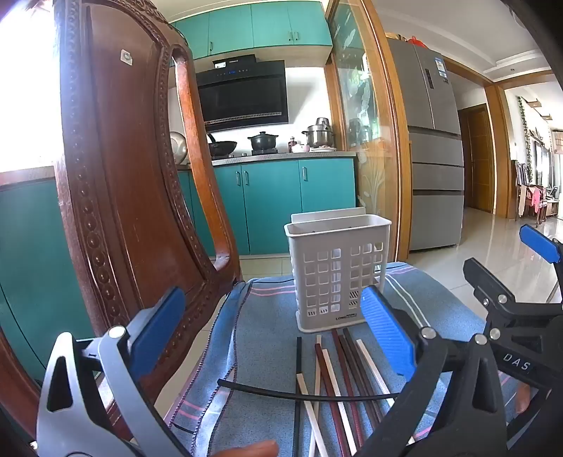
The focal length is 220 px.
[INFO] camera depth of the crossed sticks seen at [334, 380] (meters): 0.2
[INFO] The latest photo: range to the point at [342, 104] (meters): 1.6
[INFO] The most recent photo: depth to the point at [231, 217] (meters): 1.6
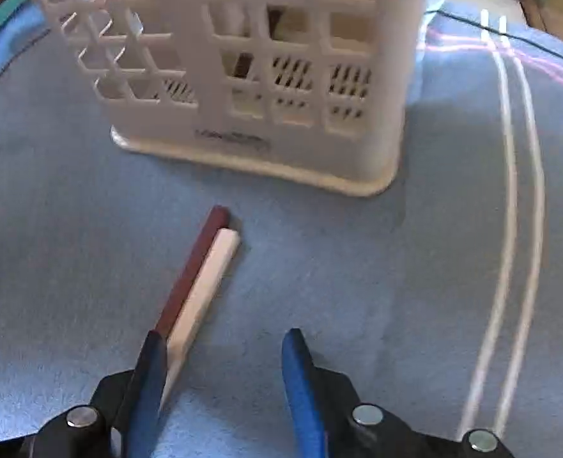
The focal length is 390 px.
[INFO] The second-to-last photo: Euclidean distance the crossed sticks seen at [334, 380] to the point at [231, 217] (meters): 1.4
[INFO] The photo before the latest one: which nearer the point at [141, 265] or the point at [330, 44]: point at [141, 265]
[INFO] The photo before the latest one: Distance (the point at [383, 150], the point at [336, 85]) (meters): 1.0
